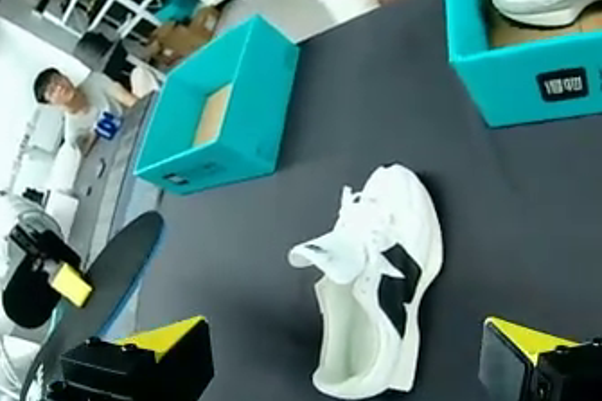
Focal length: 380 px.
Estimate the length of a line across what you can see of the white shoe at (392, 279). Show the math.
True size ~ 14.9 cm
Edges: (316, 294), (440, 270)
Size in pixels = sqrt((440 - 316)**2 + (294 - 270)**2) = 126 px
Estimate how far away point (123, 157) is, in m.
1.376
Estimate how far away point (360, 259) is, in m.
0.392
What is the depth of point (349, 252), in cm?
39.0
